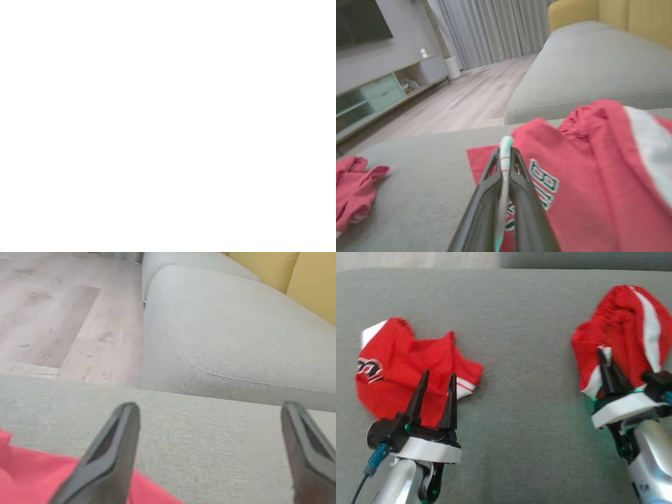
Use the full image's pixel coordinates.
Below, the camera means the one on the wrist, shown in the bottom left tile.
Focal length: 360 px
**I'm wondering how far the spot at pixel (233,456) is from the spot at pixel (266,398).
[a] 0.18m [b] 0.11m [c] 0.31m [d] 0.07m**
c

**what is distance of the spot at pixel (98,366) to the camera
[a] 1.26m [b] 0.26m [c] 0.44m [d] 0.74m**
a

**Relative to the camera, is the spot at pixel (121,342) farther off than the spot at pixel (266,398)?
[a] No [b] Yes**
b

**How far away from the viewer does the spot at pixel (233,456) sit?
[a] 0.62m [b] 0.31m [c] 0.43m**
b

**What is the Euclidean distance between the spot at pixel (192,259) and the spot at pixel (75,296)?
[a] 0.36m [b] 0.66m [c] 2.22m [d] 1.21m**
b

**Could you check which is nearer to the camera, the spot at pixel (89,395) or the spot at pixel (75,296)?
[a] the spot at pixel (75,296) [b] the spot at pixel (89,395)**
b

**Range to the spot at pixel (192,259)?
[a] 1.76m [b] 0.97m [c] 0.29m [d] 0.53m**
a

